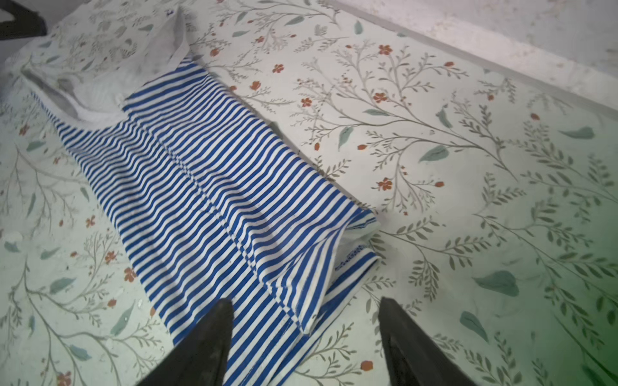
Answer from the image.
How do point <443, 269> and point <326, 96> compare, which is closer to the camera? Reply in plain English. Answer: Point <443, 269> is closest.
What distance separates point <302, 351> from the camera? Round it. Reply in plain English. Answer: It's about 18 centimeters away.
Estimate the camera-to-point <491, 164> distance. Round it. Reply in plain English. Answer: It's 22 centimeters away.
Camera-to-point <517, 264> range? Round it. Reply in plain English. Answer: About 18 centimeters.
